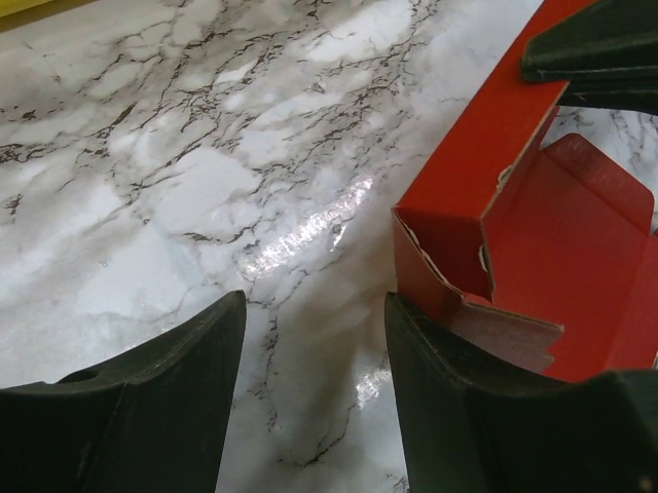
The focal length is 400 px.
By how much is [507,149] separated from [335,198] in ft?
0.30

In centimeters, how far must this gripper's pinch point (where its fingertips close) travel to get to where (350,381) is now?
3.8

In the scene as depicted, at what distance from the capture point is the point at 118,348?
14.1cm

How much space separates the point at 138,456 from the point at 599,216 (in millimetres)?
240

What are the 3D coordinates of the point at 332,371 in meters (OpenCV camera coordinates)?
(0.000, 0.048, 0.160)

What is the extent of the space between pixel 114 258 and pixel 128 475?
98 mm

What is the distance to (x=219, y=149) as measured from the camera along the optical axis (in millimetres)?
170

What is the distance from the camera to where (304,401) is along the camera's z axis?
6.07 inches

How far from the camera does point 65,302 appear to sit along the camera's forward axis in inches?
5.50

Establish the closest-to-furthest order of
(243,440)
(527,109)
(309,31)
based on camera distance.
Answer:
(527,109)
(243,440)
(309,31)

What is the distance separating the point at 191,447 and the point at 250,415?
0.06 m

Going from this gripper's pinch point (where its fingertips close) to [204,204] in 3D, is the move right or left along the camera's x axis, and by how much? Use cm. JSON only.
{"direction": "left", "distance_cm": 4.5}

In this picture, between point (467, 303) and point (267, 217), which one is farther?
point (267, 217)

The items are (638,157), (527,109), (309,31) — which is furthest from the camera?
(638,157)

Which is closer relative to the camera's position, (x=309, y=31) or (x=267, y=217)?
(x=267, y=217)

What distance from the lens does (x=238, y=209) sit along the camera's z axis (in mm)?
166

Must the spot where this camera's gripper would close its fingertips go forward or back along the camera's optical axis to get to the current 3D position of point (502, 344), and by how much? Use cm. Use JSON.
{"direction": "back", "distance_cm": 2.8}

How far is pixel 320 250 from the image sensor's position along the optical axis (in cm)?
17.1

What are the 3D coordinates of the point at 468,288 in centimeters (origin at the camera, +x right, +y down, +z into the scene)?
(3.7, 1.0, 10.9)

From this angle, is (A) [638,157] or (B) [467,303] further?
(A) [638,157]

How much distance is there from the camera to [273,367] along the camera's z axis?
0.506ft

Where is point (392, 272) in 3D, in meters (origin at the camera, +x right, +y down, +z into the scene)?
(0.027, 0.009, 0.178)

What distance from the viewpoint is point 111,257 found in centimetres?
14.8

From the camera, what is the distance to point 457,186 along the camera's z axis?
10.0 cm

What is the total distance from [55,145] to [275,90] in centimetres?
9.2

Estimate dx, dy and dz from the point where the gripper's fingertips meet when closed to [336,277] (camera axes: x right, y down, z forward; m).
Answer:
(0.008, -0.008, 0.021)

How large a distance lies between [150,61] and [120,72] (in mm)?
13
